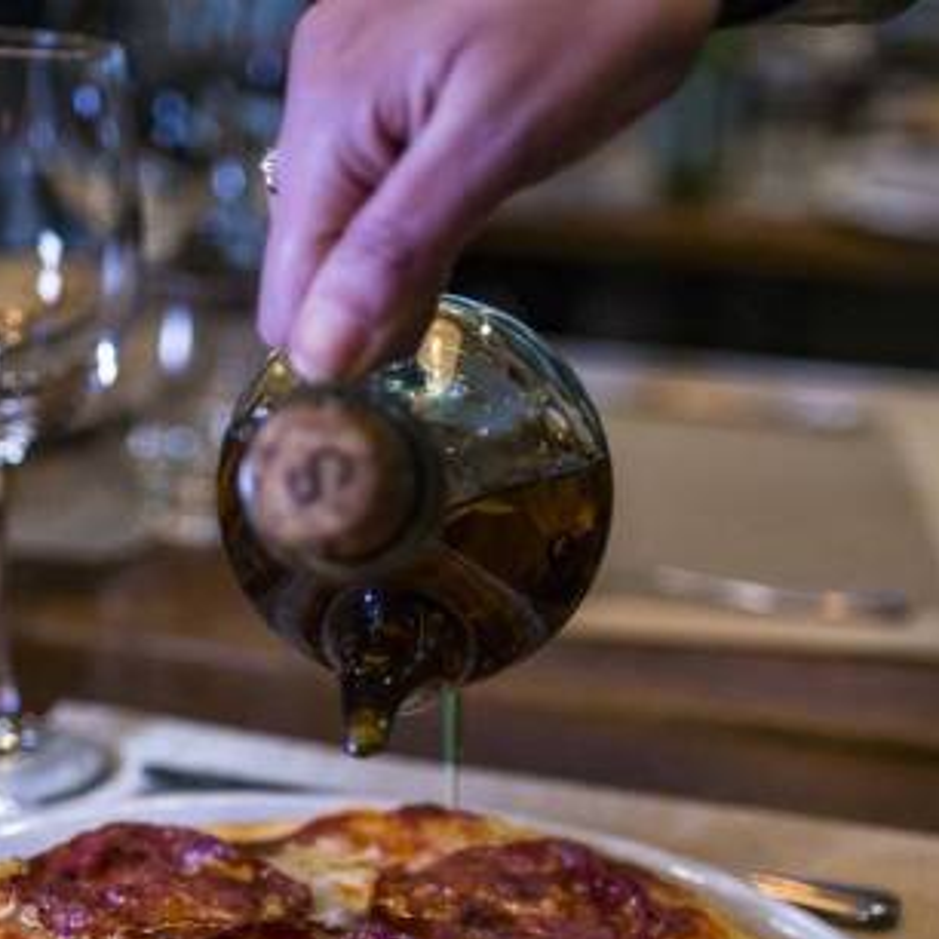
What's the depth to pixel 550,139? [m] -> about 0.638 meters
Compare the depth of the cork stopper and pixel 194,900; which is closer to the camera? -> the cork stopper
Estimate the camera's range to pixel 418,234. [m] -> about 0.633 meters
camera to pixel 495,863 distance pls
[m] -> about 0.727 meters
